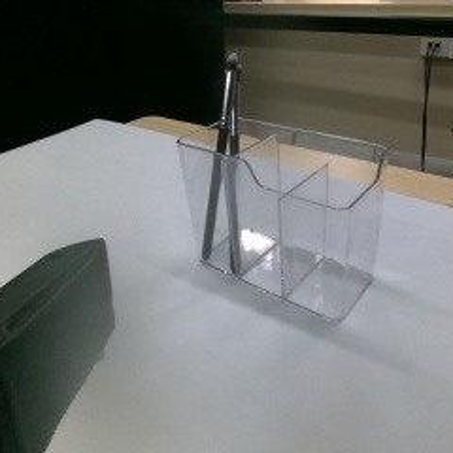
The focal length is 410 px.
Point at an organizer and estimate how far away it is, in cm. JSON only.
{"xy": [289, 206], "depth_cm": 23.7}
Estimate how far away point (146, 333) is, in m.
0.264
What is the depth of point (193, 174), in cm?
27.7
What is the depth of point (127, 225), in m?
0.376
